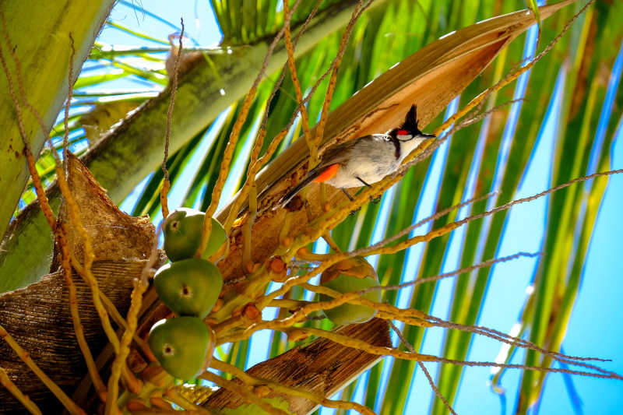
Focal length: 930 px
Quick one: is the bird near x=364, y=159 under 4 centimetres wide? Reply YES or NO.
NO
Please estimate the real-world length of the bird near x=364, y=159, taking its longest visible dimension. A rough figure will do. Say it as you would aloud.
eighteen centimetres
Tell me how far into the scene the bird near x=364, y=159 sits, measured from the camera. A rough figure will do. Say it as you would aloud.
one hundred four centimetres
